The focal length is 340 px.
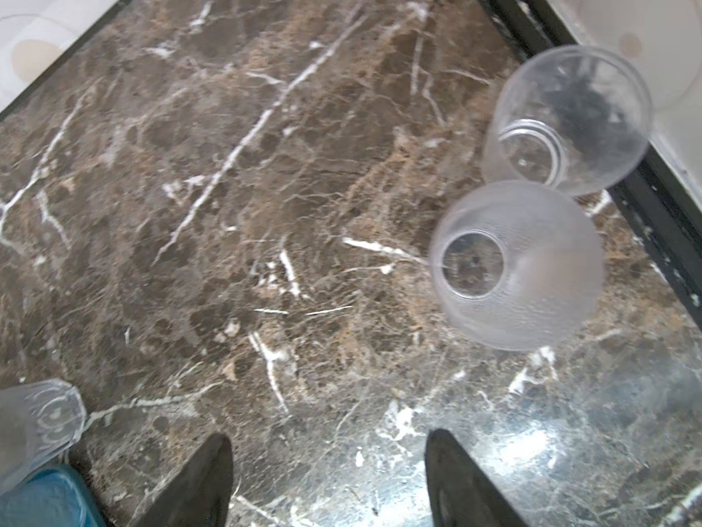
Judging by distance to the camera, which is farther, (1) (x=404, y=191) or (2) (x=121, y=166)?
(2) (x=121, y=166)

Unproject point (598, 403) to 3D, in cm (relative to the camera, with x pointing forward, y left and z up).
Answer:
(24.9, -17.3, -9.2)

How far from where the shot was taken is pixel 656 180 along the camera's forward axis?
0.279 meters

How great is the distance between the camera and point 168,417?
30.1 centimetres

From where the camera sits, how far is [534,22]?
11.57 inches

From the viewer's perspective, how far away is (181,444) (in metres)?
0.299

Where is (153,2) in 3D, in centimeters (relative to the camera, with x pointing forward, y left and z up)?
(30.9, 19.2, 23.7)

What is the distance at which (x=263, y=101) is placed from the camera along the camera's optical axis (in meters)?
0.290

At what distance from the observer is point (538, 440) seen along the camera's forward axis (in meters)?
0.255

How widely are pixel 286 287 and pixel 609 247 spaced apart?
0.241 meters

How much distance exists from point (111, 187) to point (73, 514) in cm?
28.8

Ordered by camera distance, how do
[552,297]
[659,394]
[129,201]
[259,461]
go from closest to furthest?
1. [552,297]
2. [659,394]
3. [259,461]
4. [129,201]

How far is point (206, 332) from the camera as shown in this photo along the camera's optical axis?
0.296m

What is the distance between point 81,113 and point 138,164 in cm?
8.7

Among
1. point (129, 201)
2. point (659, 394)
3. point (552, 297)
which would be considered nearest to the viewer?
point (552, 297)

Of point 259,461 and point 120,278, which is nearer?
point 259,461

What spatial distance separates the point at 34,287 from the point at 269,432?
0.934ft

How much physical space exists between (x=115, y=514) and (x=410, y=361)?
31.3 cm

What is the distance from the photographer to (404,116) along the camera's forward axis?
0.890ft

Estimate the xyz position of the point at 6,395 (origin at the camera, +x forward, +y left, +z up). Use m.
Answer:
(0.266, 0.292, -0.104)

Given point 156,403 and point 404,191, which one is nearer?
point 404,191

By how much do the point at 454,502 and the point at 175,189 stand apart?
31.5 cm

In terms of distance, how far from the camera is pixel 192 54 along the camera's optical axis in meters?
0.302
